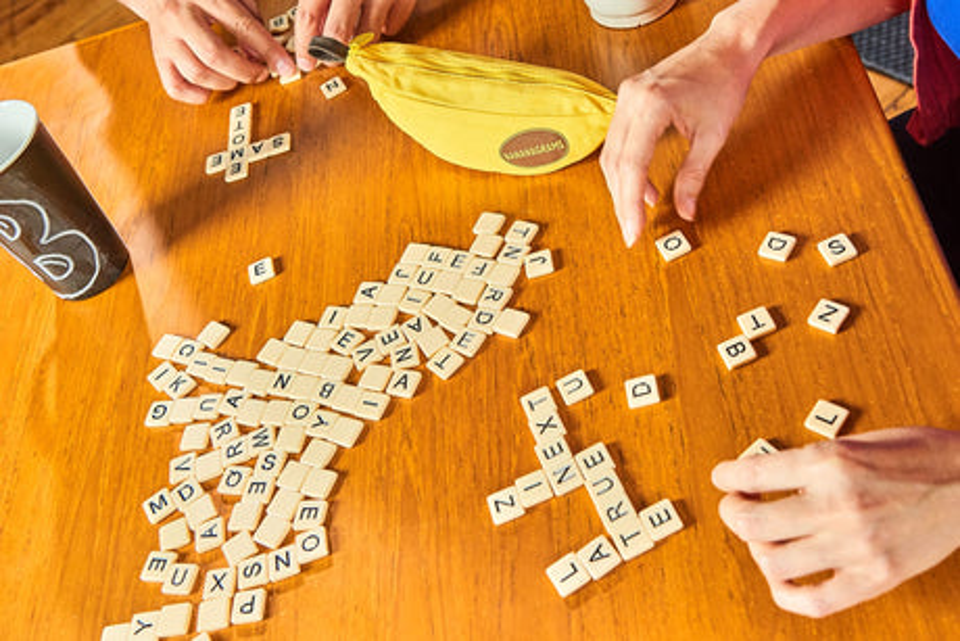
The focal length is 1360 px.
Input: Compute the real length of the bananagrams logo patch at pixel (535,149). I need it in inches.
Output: about 1.8 in
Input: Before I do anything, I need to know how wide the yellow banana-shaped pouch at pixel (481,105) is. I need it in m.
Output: about 0.076 m
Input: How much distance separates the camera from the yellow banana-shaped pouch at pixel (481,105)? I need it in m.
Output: about 0.929 m
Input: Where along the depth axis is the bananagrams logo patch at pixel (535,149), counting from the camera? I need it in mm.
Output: about 938 mm
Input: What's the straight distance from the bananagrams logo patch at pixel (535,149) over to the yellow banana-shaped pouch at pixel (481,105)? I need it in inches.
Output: about 1.9 in
